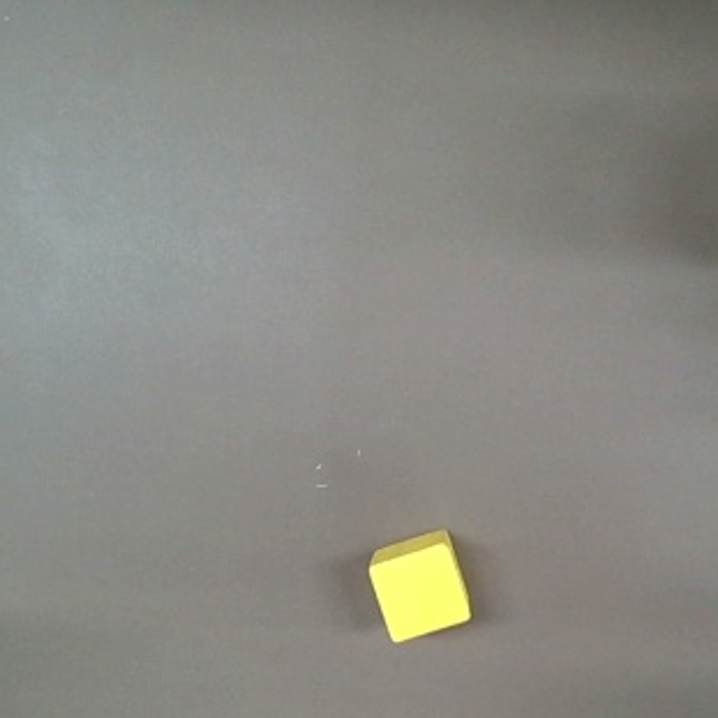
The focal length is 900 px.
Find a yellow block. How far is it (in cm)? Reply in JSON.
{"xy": [419, 573], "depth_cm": 52.6}
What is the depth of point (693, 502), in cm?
57.3
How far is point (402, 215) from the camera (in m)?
0.55
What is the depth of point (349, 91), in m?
0.54
